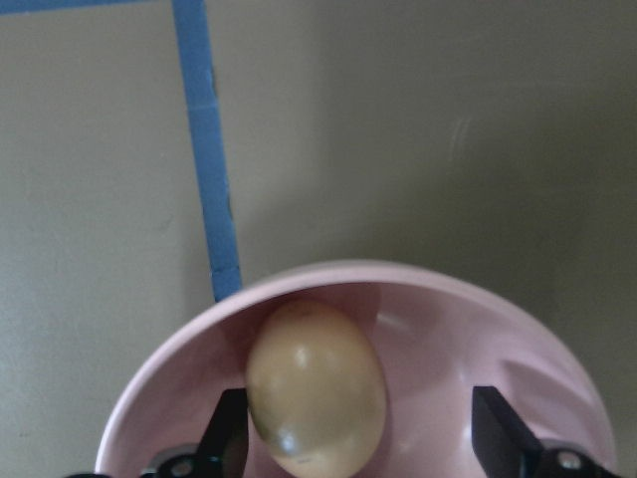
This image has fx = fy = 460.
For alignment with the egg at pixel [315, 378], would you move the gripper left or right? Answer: That's left.
